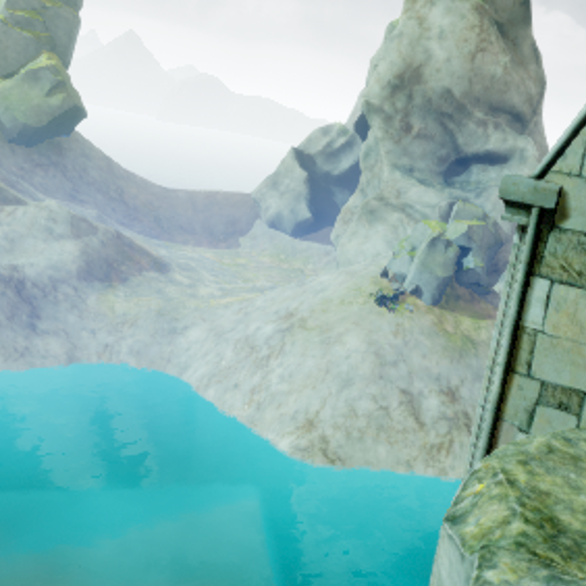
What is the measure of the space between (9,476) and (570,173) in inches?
1342

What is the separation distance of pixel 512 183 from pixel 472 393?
32.2 metres

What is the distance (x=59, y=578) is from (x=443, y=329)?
2274cm

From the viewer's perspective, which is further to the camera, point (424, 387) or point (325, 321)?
point (325, 321)

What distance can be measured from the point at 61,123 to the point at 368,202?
32682 millimetres

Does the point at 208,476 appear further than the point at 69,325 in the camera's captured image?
No

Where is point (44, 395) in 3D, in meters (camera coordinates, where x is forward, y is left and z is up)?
(38.88, 12.92, -5.77)

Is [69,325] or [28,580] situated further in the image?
[69,325]

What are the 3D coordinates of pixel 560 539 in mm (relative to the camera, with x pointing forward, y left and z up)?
(2863, -1259, -1158)

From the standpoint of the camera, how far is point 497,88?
46955 millimetres

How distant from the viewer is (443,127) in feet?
158

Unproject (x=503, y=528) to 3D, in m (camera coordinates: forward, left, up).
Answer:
(2.91, -0.99, -1.11)

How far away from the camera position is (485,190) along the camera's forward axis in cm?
4533

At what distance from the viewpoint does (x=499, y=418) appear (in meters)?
5.33

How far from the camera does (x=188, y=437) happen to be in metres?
37.1

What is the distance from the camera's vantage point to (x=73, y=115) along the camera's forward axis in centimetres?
6561

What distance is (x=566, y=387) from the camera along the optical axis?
4966mm

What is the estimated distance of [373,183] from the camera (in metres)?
51.4

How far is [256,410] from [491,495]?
109ft

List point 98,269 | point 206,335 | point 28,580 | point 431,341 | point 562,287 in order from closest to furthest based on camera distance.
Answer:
1. point 562,287
2. point 28,580
3. point 431,341
4. point 206,335
5. point 98,269

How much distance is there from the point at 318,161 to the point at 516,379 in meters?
64.4

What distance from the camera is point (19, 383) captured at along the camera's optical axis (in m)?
39.0

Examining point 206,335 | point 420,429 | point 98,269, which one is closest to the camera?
point 420,429
